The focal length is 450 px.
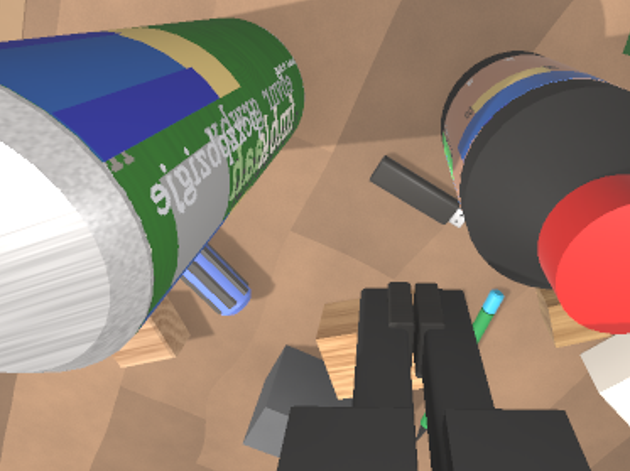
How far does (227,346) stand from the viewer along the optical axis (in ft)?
0.85

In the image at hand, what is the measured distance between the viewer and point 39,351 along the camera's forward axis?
0.264 ft

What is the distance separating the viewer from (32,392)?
0.989ft

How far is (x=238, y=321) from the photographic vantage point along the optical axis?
0.25 meters

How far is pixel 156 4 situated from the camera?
0.18 meters

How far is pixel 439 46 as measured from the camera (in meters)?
0.17

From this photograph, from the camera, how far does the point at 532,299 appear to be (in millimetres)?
211

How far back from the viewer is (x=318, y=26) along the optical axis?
0.17 meters

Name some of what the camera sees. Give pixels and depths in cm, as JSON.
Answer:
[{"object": "can", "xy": [51, 183], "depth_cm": 6.5}, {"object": "screwdriver", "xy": [217, 282], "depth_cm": 21.7}, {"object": "plug", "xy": [418, 191], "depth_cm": 18.9}, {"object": "bottle", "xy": [578, 191], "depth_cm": 8.2}]
